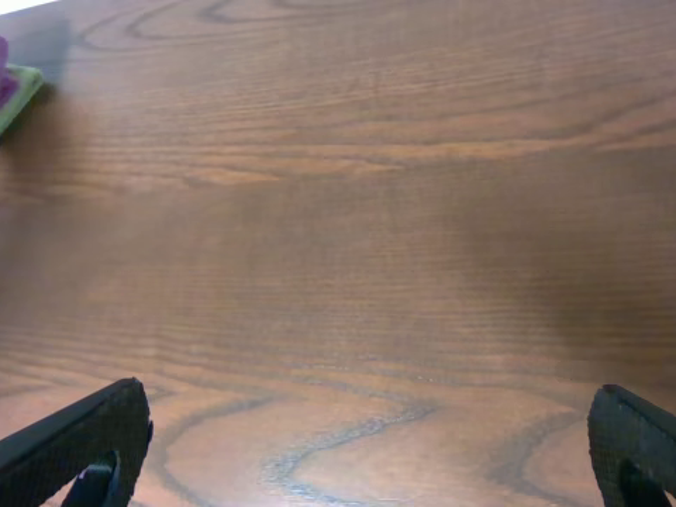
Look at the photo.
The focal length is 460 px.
depth of the spot at pixel (540, 92)	13.6 inches
camera-to-spot at pixel (426, 165) distance	13.9 inches
more distant: the spot at pixel (437, 302) or the spot at pixel (124, 430)	the spot at pixel (437, 302)
estimated depth of the spot at pixel (166, 396)	13.4 inches
distance camera to the spot at pixel (624, 442)	3.1 inches
